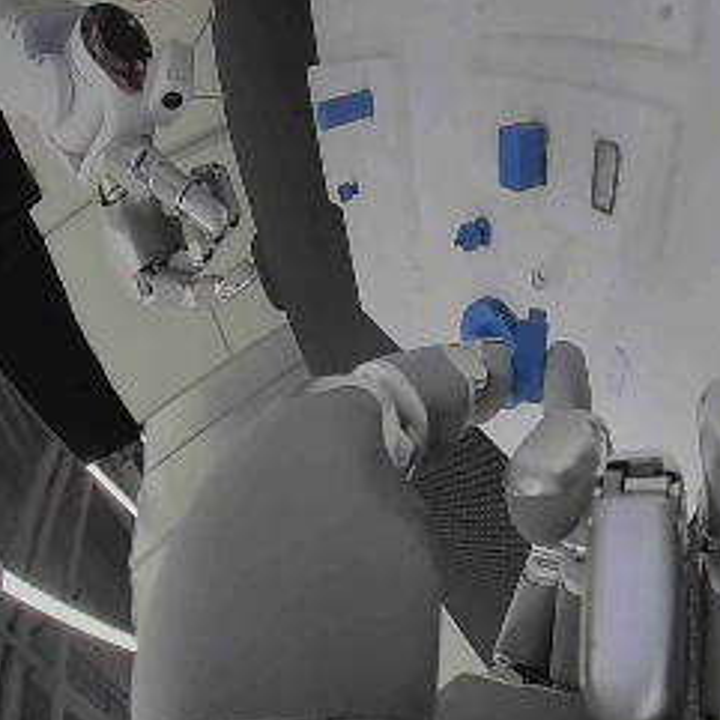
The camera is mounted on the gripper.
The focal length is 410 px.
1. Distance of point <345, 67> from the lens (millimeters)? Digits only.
279
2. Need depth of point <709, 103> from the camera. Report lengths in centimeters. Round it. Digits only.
9
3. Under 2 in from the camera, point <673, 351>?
No
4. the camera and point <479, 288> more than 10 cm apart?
Yes
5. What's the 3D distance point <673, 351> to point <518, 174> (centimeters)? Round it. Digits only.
8
